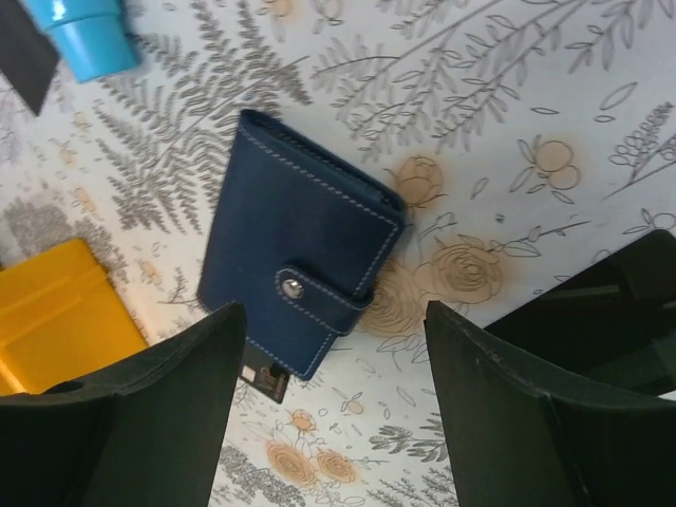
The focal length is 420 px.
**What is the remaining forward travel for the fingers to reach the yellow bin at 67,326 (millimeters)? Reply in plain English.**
Along the tool axis, the yellow bin at 67,326 sits beyond the tool tip by 50 mm.

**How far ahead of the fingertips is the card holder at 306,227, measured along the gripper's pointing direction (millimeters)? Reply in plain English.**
The approach depth from the fingertips to the card holder at 306,227 is about 31 mm.

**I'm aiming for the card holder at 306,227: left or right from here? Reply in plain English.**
Relative to my fingers, the card holder at 306,227 is on my left.

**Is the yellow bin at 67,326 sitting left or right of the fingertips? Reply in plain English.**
To bring the tool in line with the yellow bin at 67,326, nudge it left.

